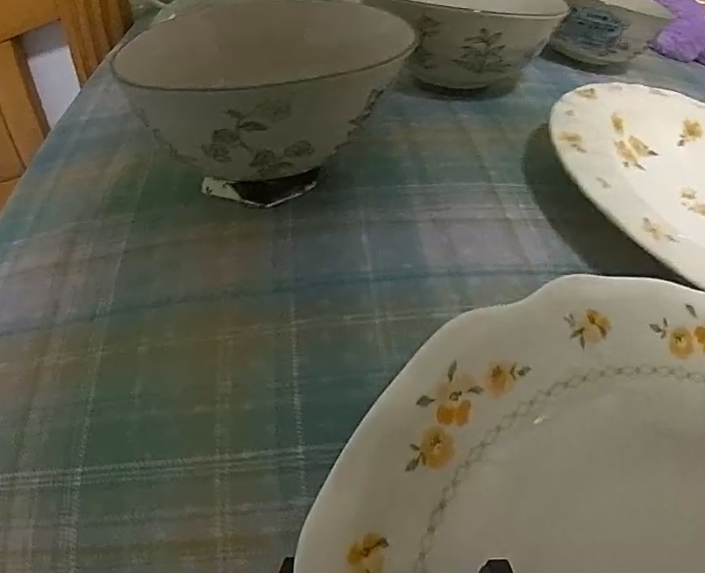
Q: Estimate the camera's range to the point at [532, 43]. (in centimeters)
A: 27.6
Q: Is the point at [598, 515] further away from the camera than the point at [246, 419]? Write 1 for yes and 0 for no.
A: 0
Q: If I drew a straight line from the point at [246, 419] to the point at [211, 569], how long would it be in centimeters?
A: 4.9
